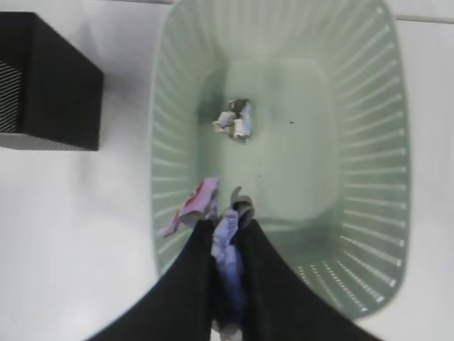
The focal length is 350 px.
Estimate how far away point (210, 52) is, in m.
0.29
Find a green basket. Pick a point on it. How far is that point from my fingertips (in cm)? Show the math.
Where the fingertips would meet: at (224, 230), depth: about 12.1 cm
Green basket: at (369, 178), depth: about 25.7 cm
Forward = object depth - fingertip depth = 25.7 - 12.1 = 13.6 cm
Right of the fingertips: about 10.5 cm
Down from the fingertips: about -0.9 cm
Total distance = sqrt(forward^2 + right^2 + down^2) = sqrt(13.6^2 + 10.5^2 + (-0.9)^2) = 17.2 cm
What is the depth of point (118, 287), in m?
0.29
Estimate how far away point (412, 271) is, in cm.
29.2
